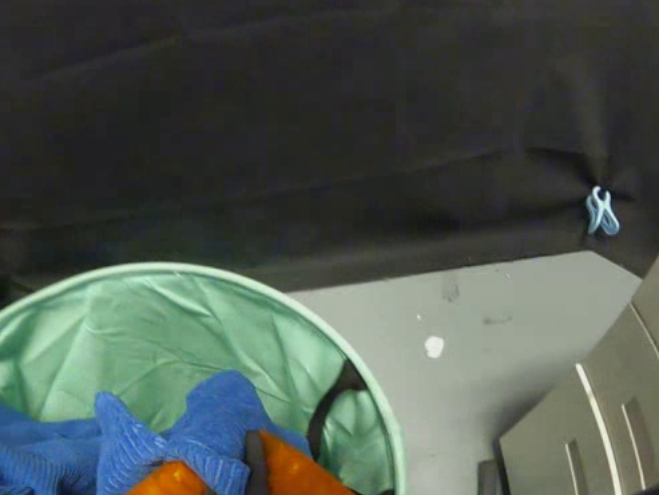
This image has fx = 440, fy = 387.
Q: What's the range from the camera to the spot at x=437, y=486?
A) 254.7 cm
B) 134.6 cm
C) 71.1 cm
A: C
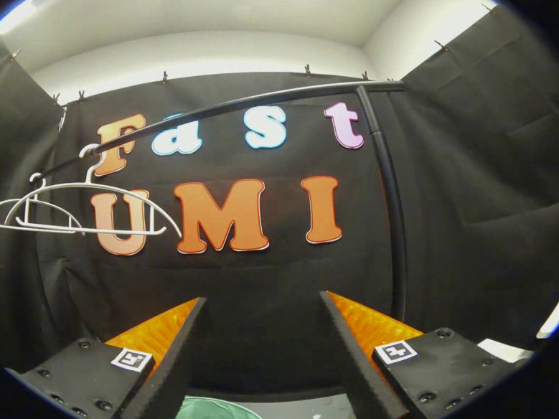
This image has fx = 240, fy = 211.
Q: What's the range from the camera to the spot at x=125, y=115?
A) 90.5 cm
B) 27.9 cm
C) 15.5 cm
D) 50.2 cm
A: A
